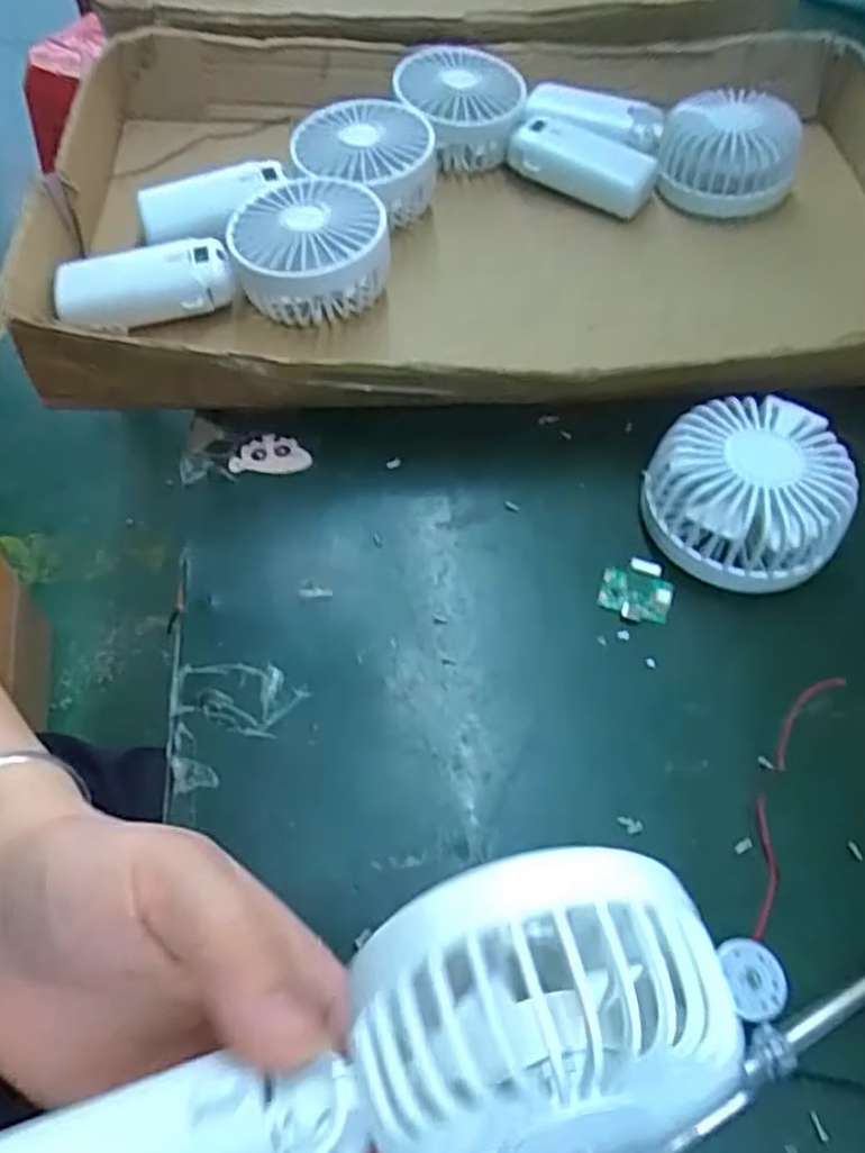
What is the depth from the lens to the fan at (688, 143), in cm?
52.9
